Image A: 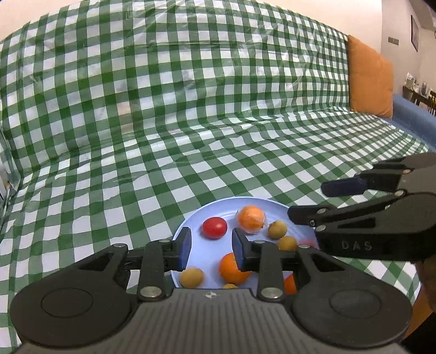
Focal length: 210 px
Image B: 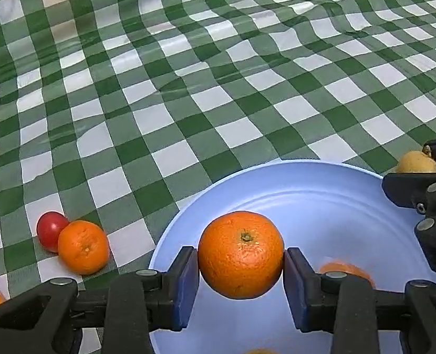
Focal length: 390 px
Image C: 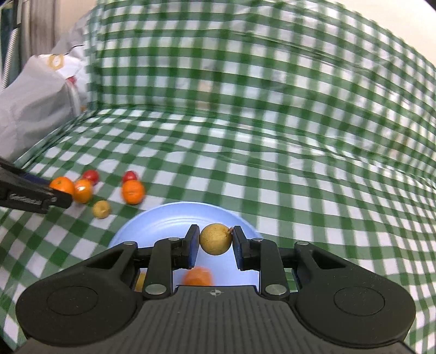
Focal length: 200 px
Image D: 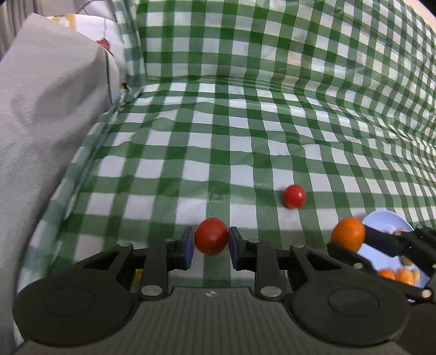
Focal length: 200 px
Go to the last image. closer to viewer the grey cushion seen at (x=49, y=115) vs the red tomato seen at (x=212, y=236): the red tomato
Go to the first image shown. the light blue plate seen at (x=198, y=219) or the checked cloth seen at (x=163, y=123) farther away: the checked cloth
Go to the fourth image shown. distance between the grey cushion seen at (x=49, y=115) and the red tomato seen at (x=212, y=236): 9.0 inches
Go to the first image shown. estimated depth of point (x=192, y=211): 12.5 inches
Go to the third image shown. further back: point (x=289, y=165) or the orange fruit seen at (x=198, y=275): point (x=289, y=165)
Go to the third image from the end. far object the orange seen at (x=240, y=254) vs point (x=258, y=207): point (x=258, y=207)
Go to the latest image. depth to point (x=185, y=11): 11.6 inches
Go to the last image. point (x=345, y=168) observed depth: 11.5 inches
